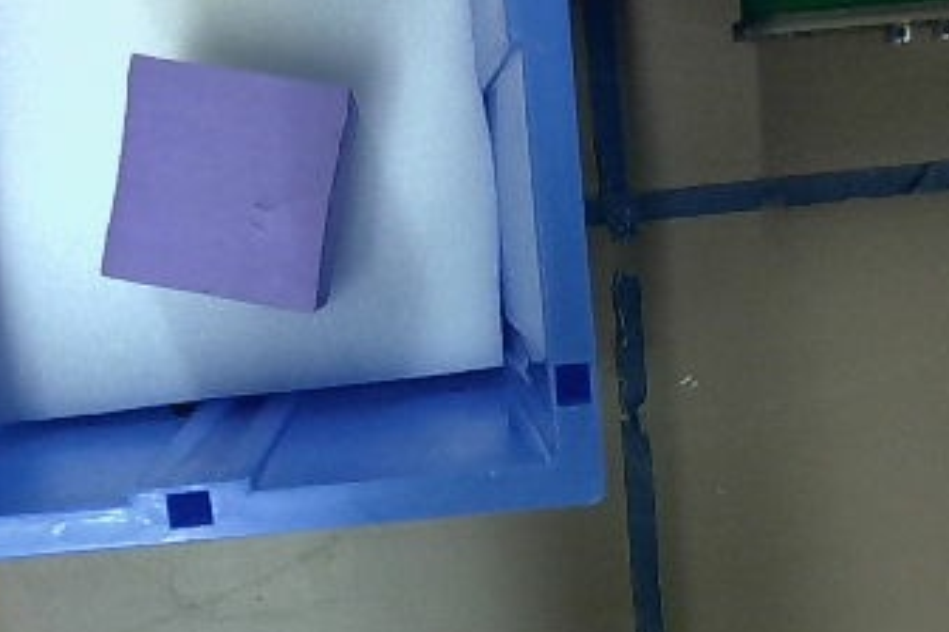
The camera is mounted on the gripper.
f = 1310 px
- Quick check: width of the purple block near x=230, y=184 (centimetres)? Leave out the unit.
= 5.7
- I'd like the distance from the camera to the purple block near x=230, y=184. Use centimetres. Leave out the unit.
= 34.5
